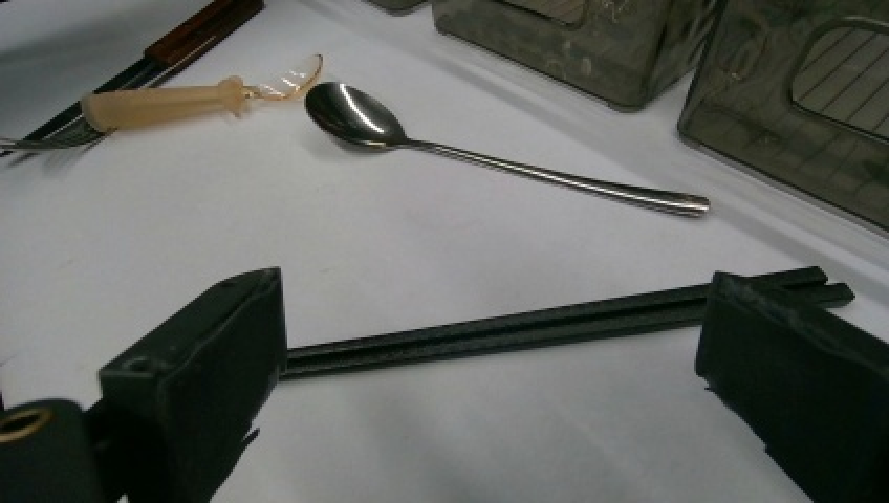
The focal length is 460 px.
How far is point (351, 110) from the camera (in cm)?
21.1
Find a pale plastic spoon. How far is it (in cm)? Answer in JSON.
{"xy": [139, 107], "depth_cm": 23.8}
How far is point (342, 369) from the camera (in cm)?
14.6
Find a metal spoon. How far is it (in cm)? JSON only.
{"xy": [347, 112], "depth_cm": 21.1}
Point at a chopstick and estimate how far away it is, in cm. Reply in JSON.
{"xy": [665, 309], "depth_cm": 14.6}
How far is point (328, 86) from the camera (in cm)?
21.3
